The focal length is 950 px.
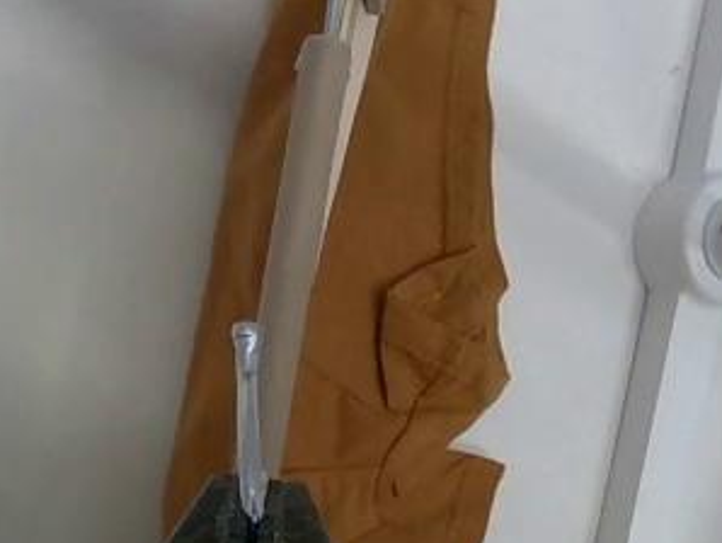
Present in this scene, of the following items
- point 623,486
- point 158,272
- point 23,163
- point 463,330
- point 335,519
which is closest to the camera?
point 23,163

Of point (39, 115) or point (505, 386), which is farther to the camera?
point (505, 386)

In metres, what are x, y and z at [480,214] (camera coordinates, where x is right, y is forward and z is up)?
(0.047, 0.390, 0.022)

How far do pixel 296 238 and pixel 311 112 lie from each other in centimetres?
2.6

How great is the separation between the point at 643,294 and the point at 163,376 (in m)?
0.230

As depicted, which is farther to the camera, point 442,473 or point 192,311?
point 442,473

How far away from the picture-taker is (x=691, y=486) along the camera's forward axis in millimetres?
459

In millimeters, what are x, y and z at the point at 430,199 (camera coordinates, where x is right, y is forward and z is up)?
(26, 378, 27)

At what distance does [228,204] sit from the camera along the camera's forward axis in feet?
1.072

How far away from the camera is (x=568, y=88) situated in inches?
16.32

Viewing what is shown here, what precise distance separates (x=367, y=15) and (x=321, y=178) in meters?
0.041

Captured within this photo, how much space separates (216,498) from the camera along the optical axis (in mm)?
129

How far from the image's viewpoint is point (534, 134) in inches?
15.95

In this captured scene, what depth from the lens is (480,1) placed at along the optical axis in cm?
38.7

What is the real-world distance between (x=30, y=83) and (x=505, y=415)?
0.740 ft

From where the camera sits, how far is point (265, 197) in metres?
0.324

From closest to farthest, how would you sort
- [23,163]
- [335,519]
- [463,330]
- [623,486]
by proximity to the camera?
[23,163]
[335,519]
[463,330]
[623,486]

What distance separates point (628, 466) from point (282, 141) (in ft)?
0.718

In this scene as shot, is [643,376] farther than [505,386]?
Yes

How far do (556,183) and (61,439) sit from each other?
229 mm

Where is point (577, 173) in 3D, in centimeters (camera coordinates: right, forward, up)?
(9.1, 41.8, 4.1)

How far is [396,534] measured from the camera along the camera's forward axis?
36.5 centimetres

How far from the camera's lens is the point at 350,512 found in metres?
0.356
